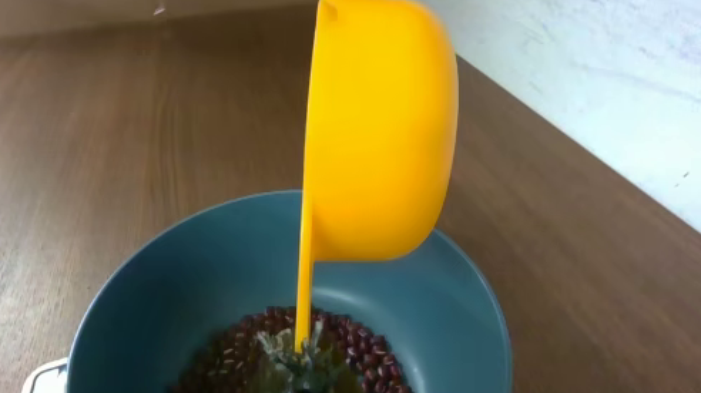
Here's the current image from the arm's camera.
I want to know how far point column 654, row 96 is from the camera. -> Maybe 0.402 m.
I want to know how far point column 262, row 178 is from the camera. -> Maybe 0.436 m.
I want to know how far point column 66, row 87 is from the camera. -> Maybe 0.594 m.
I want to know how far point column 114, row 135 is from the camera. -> Maybe 0.495 m.
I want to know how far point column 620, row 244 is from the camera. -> Maybe 0.376 m.
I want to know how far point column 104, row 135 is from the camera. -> Maybe 0.495 m.
